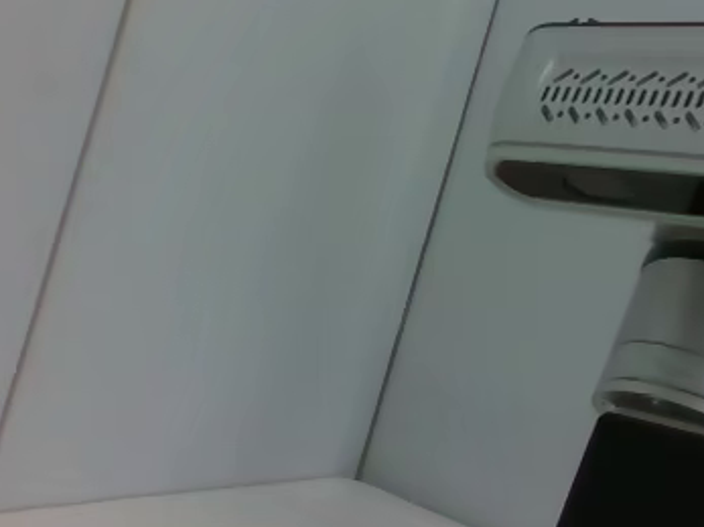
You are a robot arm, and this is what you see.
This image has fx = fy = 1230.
camera distance: the spot at <398, 347> less than the spot at <39, 294>?
A: Yes
B: No
Answer: B
Estimate depth: the spot at <475, 365>.
A: 353 mm
B: 575 mm
C: 936 mm
Answer: C
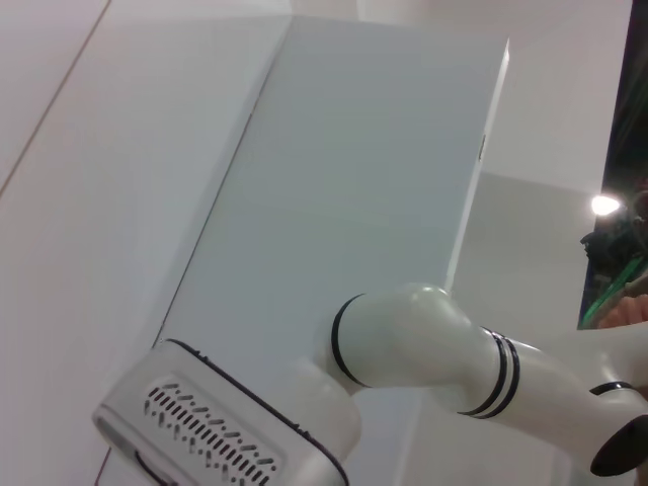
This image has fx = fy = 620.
camera distance: the spot at <344, 33> less than the spot at <610, 45>?
A: Yes
B: No
Answer: A
Estimate depth: the spot at <261, 161>.
A: 1063 mm
B: 3163 mm
C: 616 mm
D: 1833 mm
Answer: A
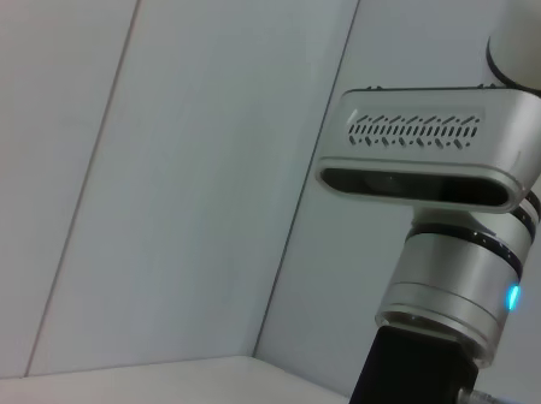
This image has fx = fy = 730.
camera distance: the spot at <182, 254> less than the spot at <271, 368>?
A: No
B: Yes
Answer: B
Estimate depth: the spot at <364, 60>.
A: 1463 mm
B: 973 mm
C: 648 mm
Answer: B
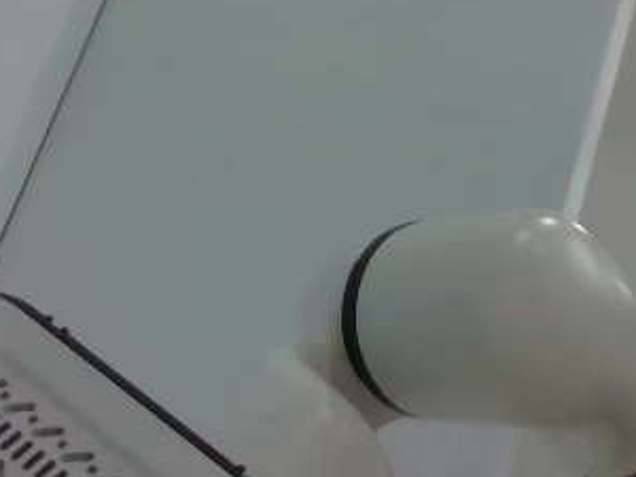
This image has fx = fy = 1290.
Estimate depth: the spot at <427, 62>.
A: 989 mm
B: 648 mm
C: 424 mm
D: 278 mm
Answer: A
